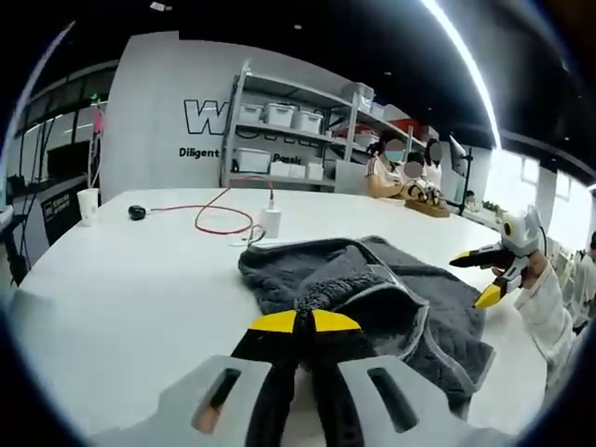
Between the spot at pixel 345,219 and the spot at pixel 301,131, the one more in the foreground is the spot at pixel 345,219.
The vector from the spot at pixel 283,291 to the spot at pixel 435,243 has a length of 54 cm.
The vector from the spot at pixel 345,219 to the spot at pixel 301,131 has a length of 175 cm.
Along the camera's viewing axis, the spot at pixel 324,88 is 254 cm out.
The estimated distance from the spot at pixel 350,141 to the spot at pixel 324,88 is 108 cm.
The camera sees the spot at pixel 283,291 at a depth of 21 cm.
